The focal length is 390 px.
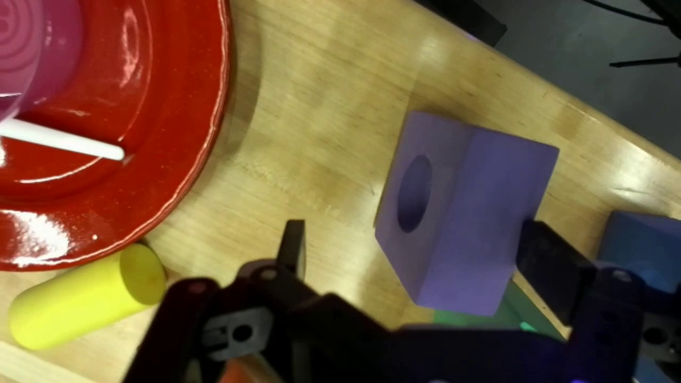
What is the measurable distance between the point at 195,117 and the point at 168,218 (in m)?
0.07

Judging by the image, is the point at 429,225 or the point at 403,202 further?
the point at 403,202

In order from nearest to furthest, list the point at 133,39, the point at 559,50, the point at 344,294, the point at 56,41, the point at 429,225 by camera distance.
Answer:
1. the point at 429,225
2. the point at 56,41
3. the point at 133,39
4. the point at 344,294
5. the point at 559,50

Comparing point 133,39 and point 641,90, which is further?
point 641,90

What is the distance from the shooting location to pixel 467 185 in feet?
0.49

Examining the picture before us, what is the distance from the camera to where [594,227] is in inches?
9.14

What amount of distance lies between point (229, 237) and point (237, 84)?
0.299ft

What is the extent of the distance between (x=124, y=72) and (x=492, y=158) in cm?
19.3

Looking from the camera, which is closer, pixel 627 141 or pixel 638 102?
pixel 627 141

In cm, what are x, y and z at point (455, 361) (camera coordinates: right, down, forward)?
(2.4, 3.5, 8.0)

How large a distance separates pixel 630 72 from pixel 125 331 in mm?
1438

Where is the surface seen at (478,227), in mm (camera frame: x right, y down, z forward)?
(54, 14, 153)

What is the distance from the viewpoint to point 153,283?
0.23 metres

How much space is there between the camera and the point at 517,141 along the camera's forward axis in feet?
0.47

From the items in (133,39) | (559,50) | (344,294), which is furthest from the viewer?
(559,50)

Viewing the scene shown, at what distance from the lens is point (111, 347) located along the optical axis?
26.3 cm

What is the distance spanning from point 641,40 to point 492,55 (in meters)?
1.29

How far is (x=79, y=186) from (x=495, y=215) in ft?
0.72

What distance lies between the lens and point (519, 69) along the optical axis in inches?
8.32

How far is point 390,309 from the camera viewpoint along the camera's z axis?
24.9 centimetres

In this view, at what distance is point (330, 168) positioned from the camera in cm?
22.6

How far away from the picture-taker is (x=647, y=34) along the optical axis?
114.5cm

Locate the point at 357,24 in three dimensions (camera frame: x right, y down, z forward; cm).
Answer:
(0.9, -8.9, 20.7)
